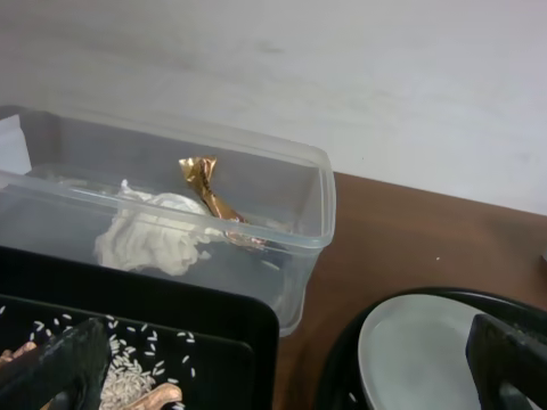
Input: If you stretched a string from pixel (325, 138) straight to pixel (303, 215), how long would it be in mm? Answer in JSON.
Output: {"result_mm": 242}
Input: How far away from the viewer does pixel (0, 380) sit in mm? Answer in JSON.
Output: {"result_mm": 66}
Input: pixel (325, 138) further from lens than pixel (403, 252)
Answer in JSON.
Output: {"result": true}
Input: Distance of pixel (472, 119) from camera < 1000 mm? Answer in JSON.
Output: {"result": true}
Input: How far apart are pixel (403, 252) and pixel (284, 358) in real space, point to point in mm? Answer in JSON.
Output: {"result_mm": 239}
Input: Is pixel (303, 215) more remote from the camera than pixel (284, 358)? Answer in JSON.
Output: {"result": true}
